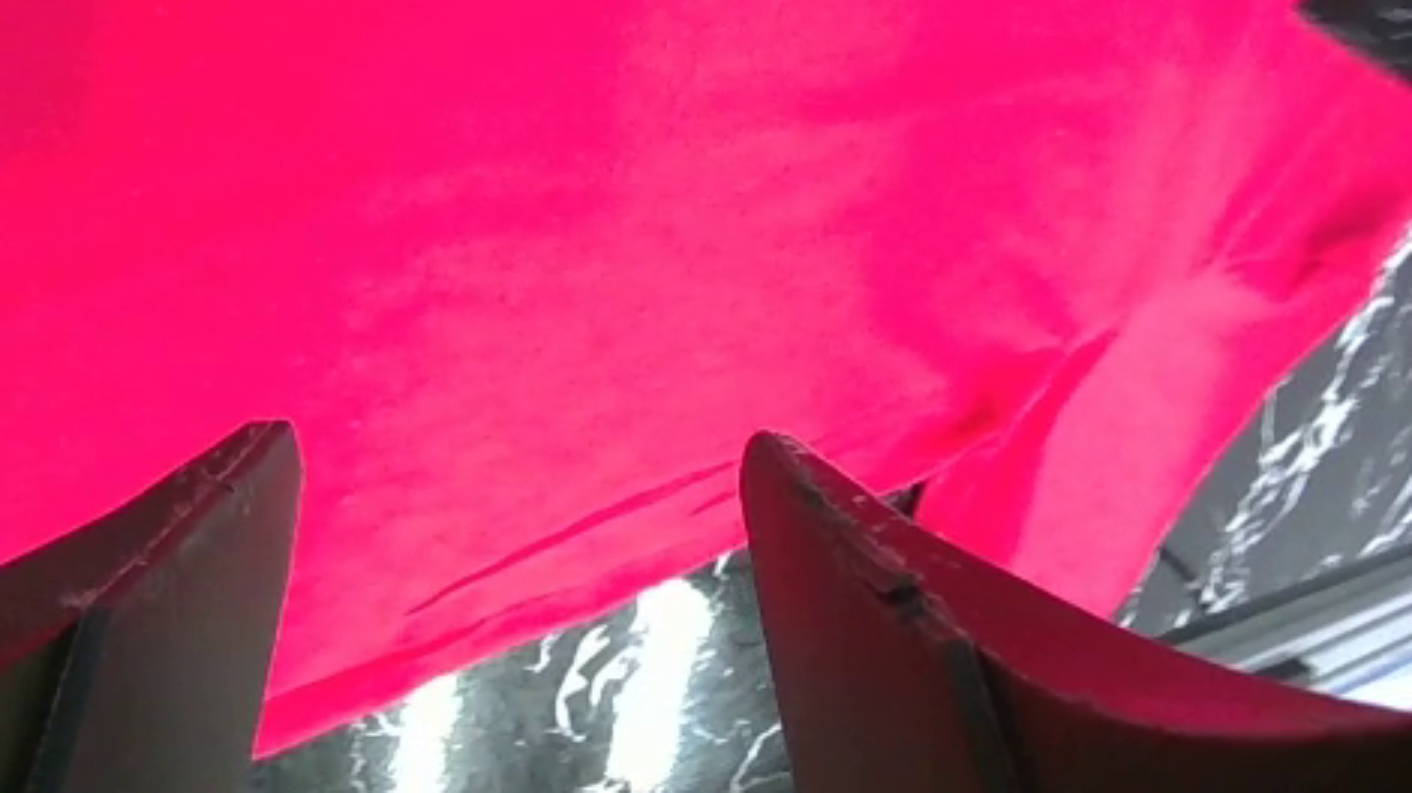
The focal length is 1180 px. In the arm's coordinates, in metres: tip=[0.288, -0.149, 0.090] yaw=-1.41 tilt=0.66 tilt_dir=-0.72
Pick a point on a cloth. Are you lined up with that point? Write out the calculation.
Cloth: at (539, 37)
Where the gripper would land, going straight down: (297, 236)
Gap right in the picture ≈ 0.049 m
Gap up in the picture ≈ 0.031 m
Picture right, in the arm's axes = (cos(yaw), sin(yaw)) = (cos(-1.41), sin(-1.41)) = (0.160, -0.987)
Picture up, in the arm's axes = (-sin(yaw), cos(yaw)) = (0.987, 0.160)
Move = gap right × picture right + gap up × picture up = 0.049 × (0.160, -0.987) + 0.031 × (0.987, 0.160) = (0.038, -0.043) m
Goal = tip + move = (0.288, -0.149) + (0.038, -0.043) = (0.326, -0.192) m
Distance to move = √(0.038² + (-0.043)²) = 0.057 m
Lined up (within 0.02 m)? 0.057 ≥ 0.02, so no
